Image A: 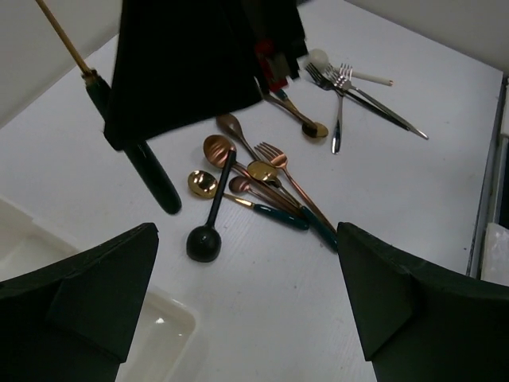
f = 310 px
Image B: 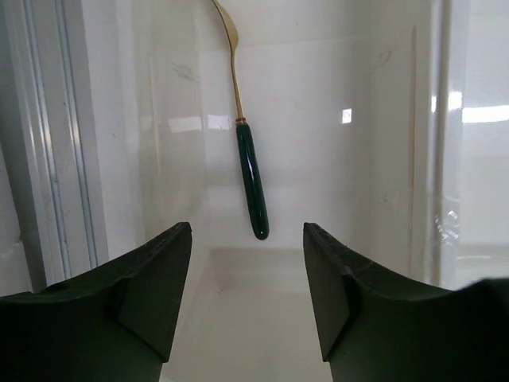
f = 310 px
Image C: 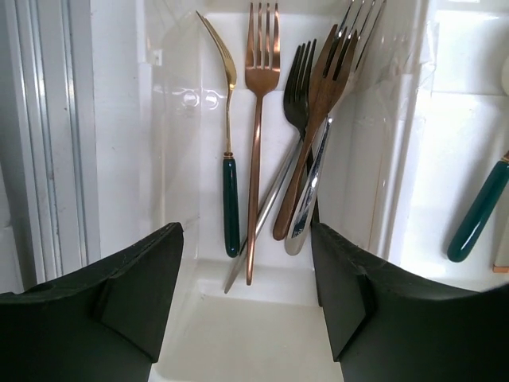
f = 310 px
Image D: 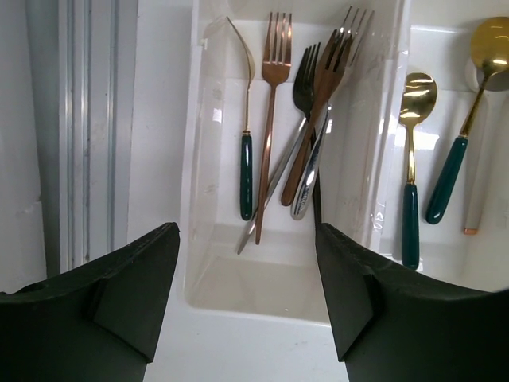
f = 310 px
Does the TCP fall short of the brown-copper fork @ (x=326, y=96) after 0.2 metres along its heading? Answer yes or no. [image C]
no
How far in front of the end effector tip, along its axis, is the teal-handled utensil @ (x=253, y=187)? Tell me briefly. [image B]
Around 0.062 metres to go.
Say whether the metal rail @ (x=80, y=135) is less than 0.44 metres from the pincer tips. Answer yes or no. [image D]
yes
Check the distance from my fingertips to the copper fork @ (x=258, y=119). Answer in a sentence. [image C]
It's 0.118 metres.
